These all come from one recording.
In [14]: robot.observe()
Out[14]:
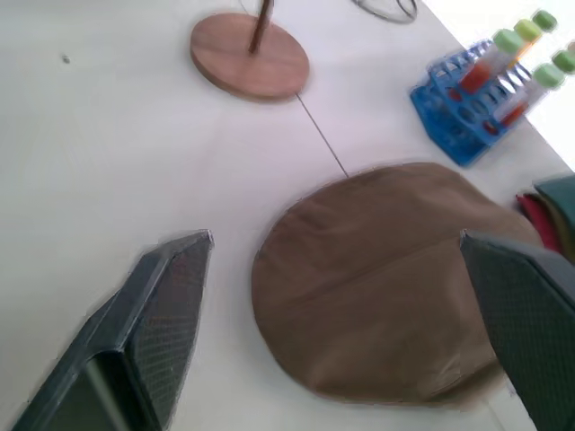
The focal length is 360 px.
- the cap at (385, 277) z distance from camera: 25.9 cm
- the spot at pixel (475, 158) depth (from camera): 51.0 cm
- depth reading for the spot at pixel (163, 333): 6.8 cm
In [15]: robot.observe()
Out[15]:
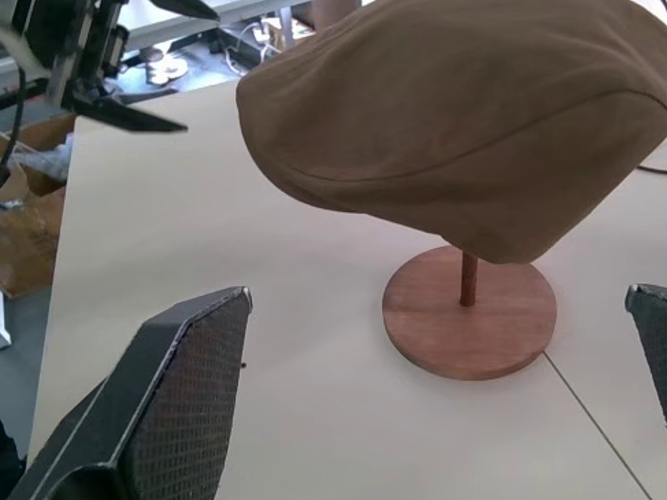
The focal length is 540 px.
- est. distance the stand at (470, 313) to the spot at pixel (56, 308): 38.6 cm
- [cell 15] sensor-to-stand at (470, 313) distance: 44.2 cm
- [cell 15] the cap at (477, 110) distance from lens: 25.6 cm
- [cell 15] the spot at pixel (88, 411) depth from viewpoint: 6.2 cm
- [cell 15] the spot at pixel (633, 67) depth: 24.7 cm
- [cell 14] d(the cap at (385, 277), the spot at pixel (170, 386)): 21.4 cm
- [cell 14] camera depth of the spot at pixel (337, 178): 39.9 cm
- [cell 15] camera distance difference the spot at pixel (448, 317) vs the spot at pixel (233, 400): 35.1 cm
